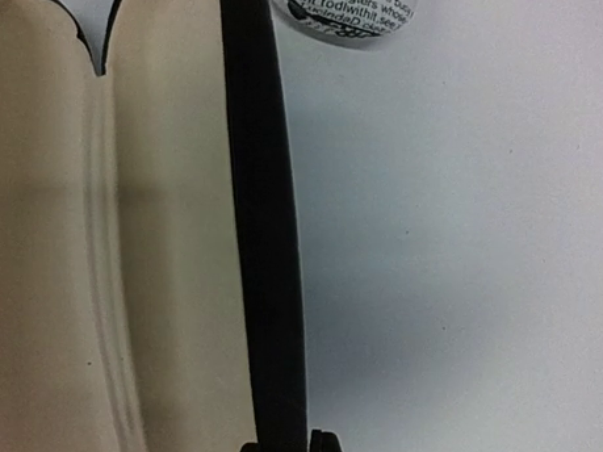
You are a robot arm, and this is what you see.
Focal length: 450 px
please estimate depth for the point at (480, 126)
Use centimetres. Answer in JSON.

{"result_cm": 23.0}

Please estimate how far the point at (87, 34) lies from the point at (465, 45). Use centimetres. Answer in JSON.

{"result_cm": 19.0}

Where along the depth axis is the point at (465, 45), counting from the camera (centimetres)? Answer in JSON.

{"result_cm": 22.4}

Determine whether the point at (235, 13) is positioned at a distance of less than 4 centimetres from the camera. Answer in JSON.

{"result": false}

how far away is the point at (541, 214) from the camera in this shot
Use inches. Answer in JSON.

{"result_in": 10.5}

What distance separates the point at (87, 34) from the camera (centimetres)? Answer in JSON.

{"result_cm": 12.9}

